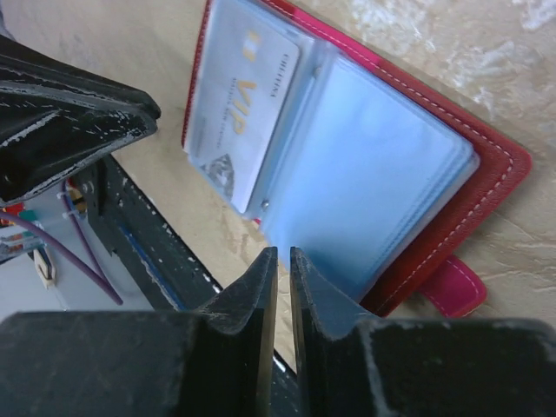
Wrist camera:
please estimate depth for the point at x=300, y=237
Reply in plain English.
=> The point at x=300, y=237 is at a depth of 0.155 meters.
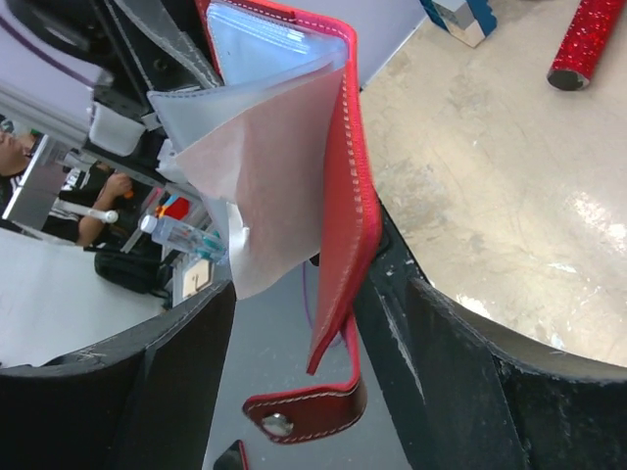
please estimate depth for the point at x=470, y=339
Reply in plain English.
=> The point at x=470, y=339 is at a depth of 0.086 meters.
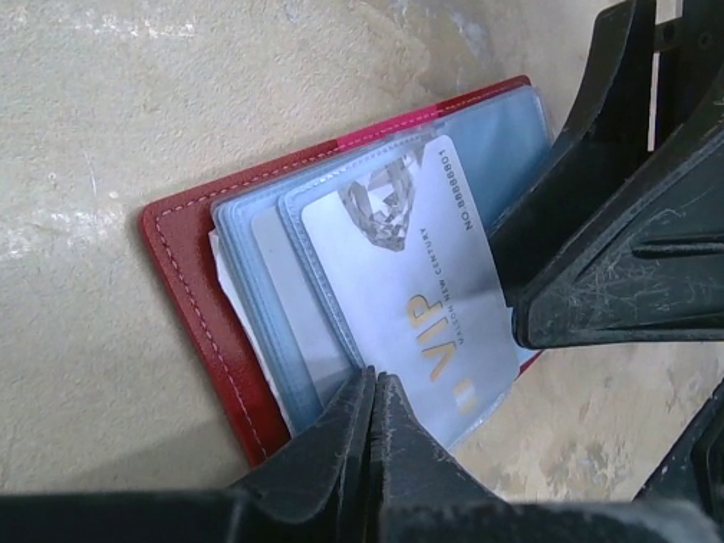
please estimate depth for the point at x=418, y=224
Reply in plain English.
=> The point at x=418, y=224 is at a depth of 0.157 meters.
